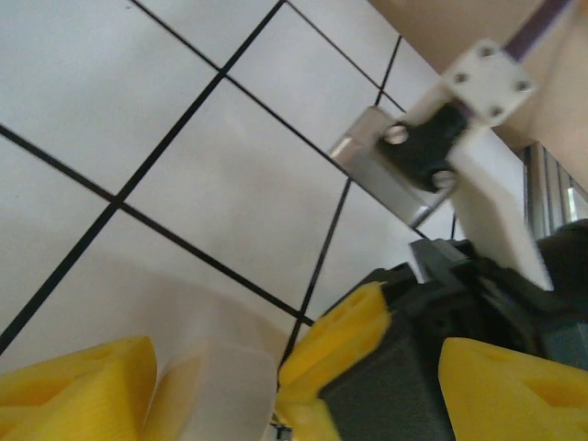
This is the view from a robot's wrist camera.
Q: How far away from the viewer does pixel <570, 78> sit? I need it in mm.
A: Pixel <570, 78> sits about 384 millimetres away.
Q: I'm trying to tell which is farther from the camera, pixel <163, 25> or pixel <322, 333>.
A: Pixel <163, 25> sits farther back.
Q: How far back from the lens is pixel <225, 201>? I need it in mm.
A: I'd say 180 millimetres.
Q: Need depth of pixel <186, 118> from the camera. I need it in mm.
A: I'd say 183 millimetres.
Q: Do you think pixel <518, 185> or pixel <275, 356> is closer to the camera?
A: The nearer one is pixel <275, 356>.
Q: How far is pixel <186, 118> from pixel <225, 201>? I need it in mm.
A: I get 47 millimetres.
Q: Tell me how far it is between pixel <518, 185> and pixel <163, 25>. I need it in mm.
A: About 362 millimetres, straight-line.
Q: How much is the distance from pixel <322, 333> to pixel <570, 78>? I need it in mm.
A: The distance is about 417 millimetres.
